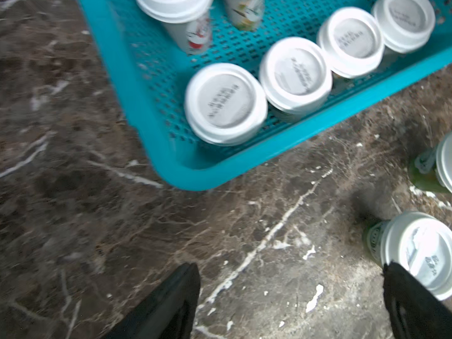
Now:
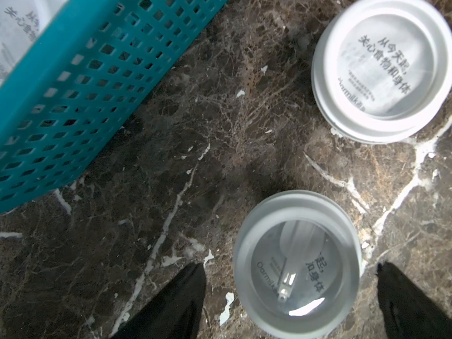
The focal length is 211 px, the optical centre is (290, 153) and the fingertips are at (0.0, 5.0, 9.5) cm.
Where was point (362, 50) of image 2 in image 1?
out of view
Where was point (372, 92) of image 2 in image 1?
out of view
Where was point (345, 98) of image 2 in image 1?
out of view
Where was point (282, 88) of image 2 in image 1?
[385, 151]
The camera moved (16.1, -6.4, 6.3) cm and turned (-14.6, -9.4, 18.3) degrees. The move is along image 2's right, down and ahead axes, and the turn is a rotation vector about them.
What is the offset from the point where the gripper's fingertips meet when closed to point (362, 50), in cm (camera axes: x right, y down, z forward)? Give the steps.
Same point in image 1: out of view, so can't triangulate
Estimated depth ≈ 11.3 cm
Right of the camera ≈ 3.9 cm
Down from the camera ≈ -5.2 cm
From the fingertips = (right, down, depth) − fingertips = (3.9, -5.2, 11.3) − (0.0, 5.0, 9.5) = (3.9, -10.2, 1.8) cm
Between the fingers? no
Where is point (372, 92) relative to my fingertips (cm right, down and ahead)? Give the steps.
Same point in image 1: out of view, so can't triangulate
Estimated depth ≈ 11.2 cm
Right of the camera ≈ 4.4 cm
Down from the camera ≈ -3.0 cm
From the fingertips = (right, down, depth) − fingertips = (4.4, -3.0, 11.2) − (0.0, 5.0, 9.5) = (4.4, -8.0, 1.7) cm
Between the fingers? no
